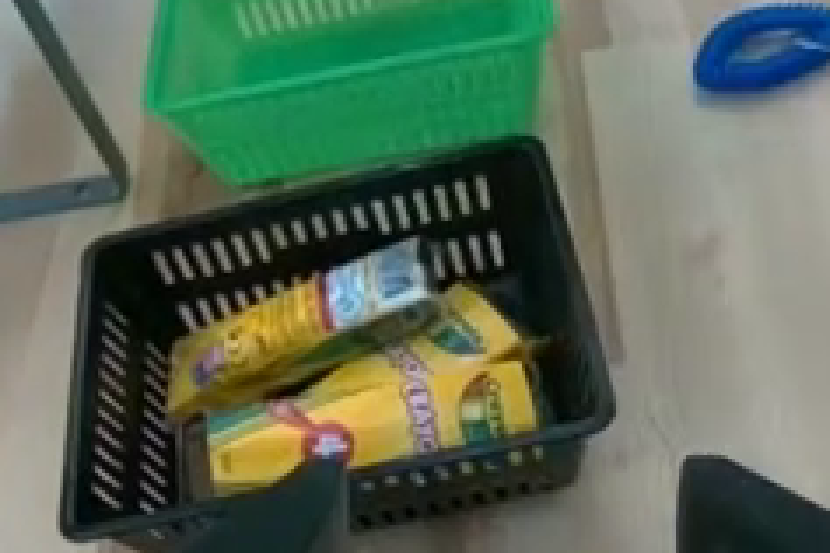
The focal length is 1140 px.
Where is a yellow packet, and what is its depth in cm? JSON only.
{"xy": [309, 327], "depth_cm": 35.9}
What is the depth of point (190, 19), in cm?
46.9
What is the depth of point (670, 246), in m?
0.393
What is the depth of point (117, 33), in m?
0.543
